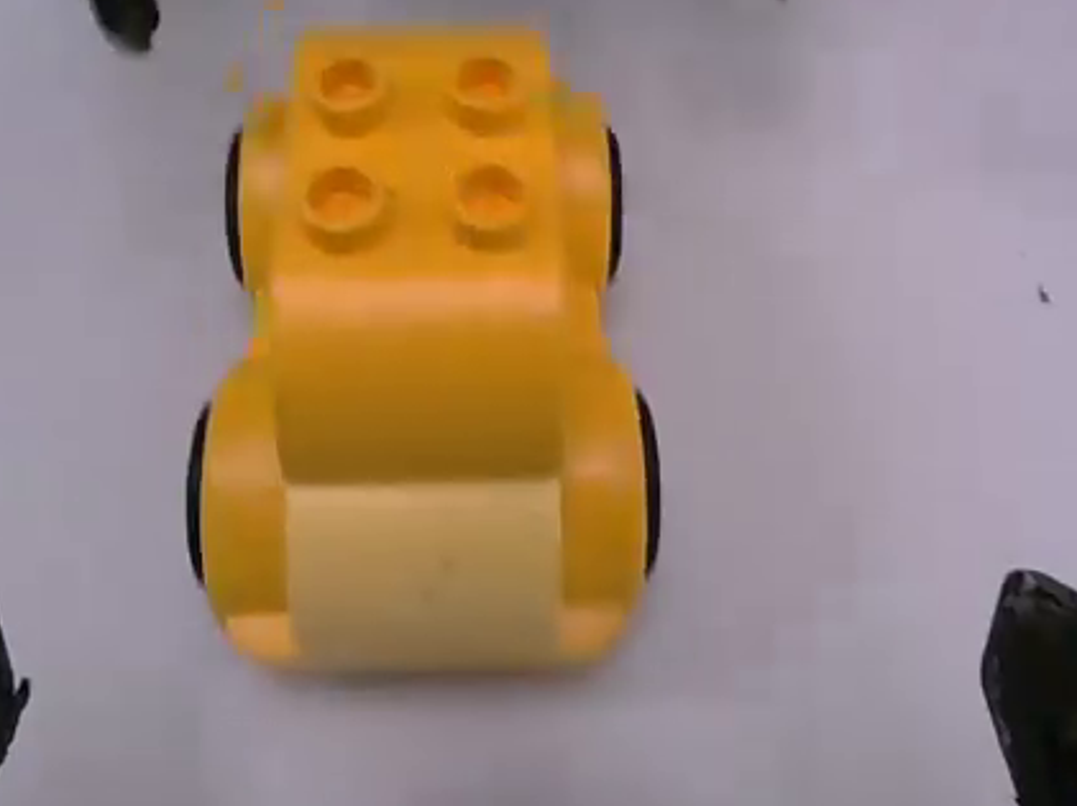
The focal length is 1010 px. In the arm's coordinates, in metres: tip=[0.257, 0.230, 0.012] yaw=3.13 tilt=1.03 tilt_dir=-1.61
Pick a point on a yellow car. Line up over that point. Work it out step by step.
Yellow car: pixel (418, 362)
Going straight down, the gripper lands at: (483, 726)
Error right in the picture ≈ -0.008 m
Error up in the picture ≈ 0.028 m
Picture right, in the arm's axes = (cos(yaw), sin(yaw)) = (cos(3.13), sin(3.13)) = (-1.000, 0.012)
Picture up, in the arm's axes = (-sin(yaw), cos(yaw)) = (-0.012, -1.000)
Move = error right × picture right + error up × picture up = -0.008 × (-1.000, 0.012) + 0.028 × (-0.012, -1.000) = (0.008, -0.028) m
Goal = tip + move = (0.257, 0.230) + (0.008, -0.028) = (0.265, 0.202) m
Length of the move = √(0.008² + (-0.028)²) = 0.029 m
Lined up before the move (within 0.02 m)? 0.029 ≥ 0.02, so no
